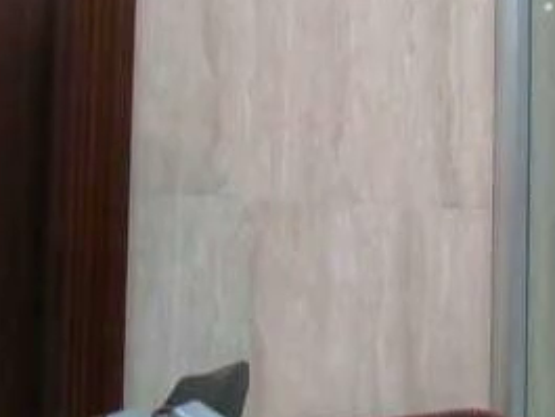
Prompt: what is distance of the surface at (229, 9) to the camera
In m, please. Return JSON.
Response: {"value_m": 0.767}

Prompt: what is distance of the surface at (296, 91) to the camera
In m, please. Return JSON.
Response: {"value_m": 0.793}

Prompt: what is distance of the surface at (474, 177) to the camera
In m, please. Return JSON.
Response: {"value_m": 0.872}

